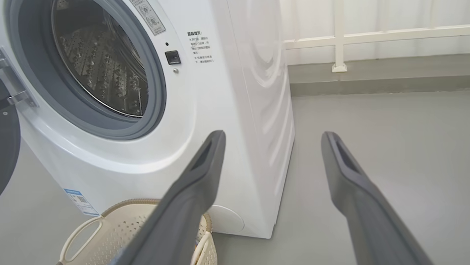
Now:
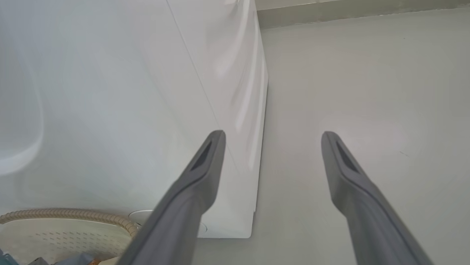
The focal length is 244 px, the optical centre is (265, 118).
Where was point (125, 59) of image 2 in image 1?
[231, 125]
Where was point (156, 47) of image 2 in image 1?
[242, 121]
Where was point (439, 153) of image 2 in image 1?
[415, 201]
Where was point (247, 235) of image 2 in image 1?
[268, 237]
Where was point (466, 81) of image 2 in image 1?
[450, 150]
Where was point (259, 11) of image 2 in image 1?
[292, 84]
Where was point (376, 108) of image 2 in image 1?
[373, 165]
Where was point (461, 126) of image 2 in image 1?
[437, 184]
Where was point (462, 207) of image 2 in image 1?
[424, 240]
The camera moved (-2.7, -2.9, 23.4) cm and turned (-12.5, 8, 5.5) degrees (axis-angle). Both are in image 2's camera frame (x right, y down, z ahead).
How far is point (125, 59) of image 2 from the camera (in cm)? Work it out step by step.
Same point in image 1: (231, 125)
Lens distortion: small
Corrected for the turn = (231, 125) rotated by (12.5, -8, -5.5) degrees = (193, 76)
Shift in x = 193 - 125 = 68 px
Pixels from centre = 193 - 265 = -72 px
Depth = (focal length * move right - pixels from centre * move ahead) / shift = (244 * (-2.7) - (-72) * 23.4) / 68 = (-658.8 - (-1684.8)) / 68 = 1026 / 68 = 15.1 cm
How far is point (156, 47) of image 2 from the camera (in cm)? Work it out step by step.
Same point in image 1: (242, 121)
Lens distortion: small
Corrected for the turn = (242, 121) rotated by (12.5, -8, -5.5) degrees = (204, 70)
Shift in x = 204 - 156 = 48 px
Pixels from centre = 204 - 265 = -61 px
Depth = (focal length * move right - pixels from centre * move ahead) / shift = (244 * (-2.7) - (-61) * 23.4) / 48 = (-658.8 - (-1427.4)) / 48 = 768.6 / 48 = 16.0 cm
